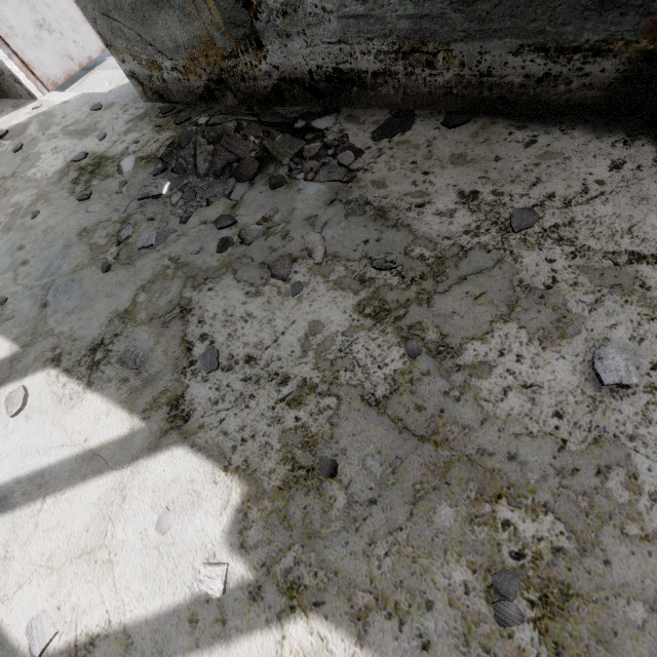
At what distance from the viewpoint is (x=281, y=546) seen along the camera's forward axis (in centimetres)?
148

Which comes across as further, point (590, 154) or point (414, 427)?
point (590, 154)

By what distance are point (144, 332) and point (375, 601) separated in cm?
205

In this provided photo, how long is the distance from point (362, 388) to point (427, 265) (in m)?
0.85

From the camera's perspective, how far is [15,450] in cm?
207

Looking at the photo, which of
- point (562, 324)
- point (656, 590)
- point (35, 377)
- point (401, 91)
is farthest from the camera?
point (401, 91)

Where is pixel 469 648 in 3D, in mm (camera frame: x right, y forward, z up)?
(511, 1189, -1158)

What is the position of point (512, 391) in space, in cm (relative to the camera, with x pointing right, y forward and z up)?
(87, 155, -30)

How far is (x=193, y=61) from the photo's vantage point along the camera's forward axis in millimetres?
3209

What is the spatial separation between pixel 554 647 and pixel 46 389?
9.85 ft

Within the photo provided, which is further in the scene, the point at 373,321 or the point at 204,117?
the point at 204,117

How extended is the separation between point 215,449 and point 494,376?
149 centimetres

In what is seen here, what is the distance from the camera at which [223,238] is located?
2.52 metres

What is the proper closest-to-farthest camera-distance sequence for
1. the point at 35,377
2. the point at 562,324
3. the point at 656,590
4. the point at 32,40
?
the point at 656,590 → the point at 562,324 → the point at 35,377 → the point at 32,40

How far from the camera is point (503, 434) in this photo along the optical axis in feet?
4.84

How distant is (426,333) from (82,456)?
2115 mm

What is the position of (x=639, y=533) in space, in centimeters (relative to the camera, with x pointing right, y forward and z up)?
(116, 122, -76)

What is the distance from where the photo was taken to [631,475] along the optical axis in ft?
4.28

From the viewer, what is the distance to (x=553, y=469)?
4.51ft

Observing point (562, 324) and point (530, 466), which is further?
point (562, 324)

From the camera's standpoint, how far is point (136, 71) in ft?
11.9

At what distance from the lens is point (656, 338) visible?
1511 millimetres

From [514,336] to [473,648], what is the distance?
4.22ft
